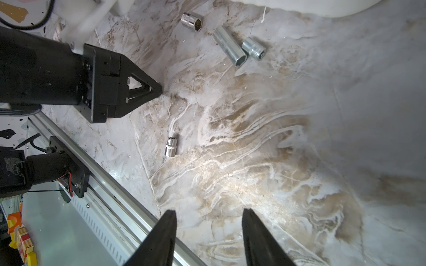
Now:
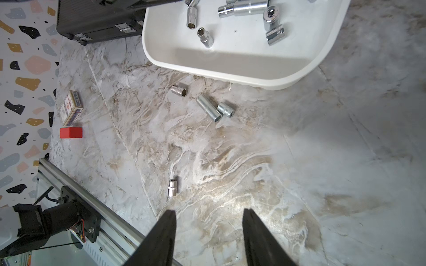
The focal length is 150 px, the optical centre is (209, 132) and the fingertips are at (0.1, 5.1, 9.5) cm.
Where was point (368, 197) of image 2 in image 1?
out of view
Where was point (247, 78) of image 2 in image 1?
out of view
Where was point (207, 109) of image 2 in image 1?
[227, 46]
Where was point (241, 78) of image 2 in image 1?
out of view
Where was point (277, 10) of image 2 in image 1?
out of view
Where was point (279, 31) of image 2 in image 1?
out of view
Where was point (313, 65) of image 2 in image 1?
out of view
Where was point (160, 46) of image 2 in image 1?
out of view
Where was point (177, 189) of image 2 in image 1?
[176, 149]
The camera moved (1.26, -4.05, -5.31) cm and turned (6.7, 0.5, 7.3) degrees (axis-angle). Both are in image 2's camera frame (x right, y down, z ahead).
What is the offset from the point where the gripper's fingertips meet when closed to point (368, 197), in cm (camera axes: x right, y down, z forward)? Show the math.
Same point in image 1: out of view, so can't triangulate
Depth ≈ 16.4 cm
Right of the camera ≈ 17.4 cm
Down from the camera ≈ 6.7 cm
Offset = (right, down, depth) - fingertips = (17.4, 6.7, 16.4) - (0.1, 5.1, 9.5) = (17.3, 1.6, 6.9) cm
Between the fingers? no
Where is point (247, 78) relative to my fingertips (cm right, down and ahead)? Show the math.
Same point in image 1: out of view, so can't triangulate
Depth ≈ 15.7 cm
Right of the camera ≈ 4.0 cm
Down from the camera ≈ -5.2 cm
Offset = (right, down, depth) - fingertips = (4.0, -5.2, 15.7) - (0.1, 5.1, 9.5) = (3.9, -10.3, 6.2) cm
Between the fingers? no
